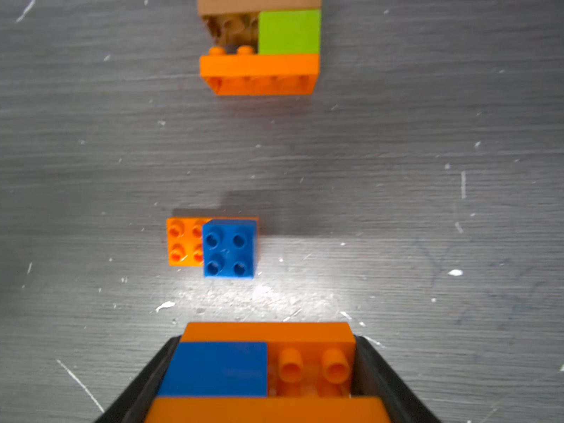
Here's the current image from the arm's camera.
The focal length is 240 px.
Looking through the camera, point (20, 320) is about 18.7 cm away.
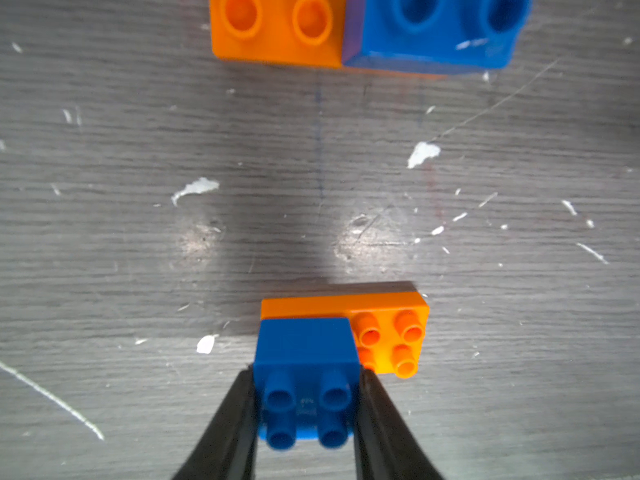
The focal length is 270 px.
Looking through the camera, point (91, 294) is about 9.1 cm away.
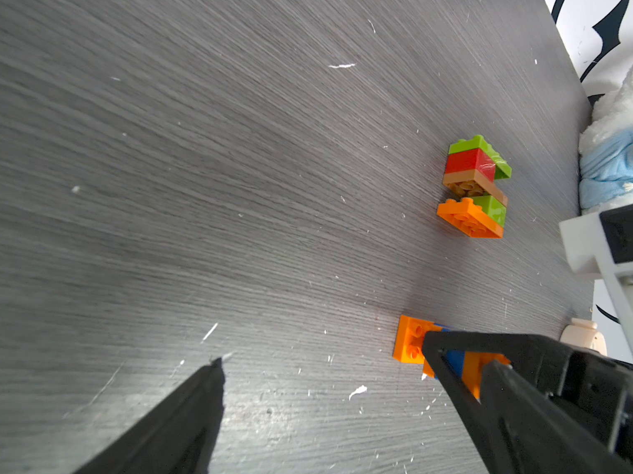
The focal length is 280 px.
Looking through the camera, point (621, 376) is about 9.7 cm away.
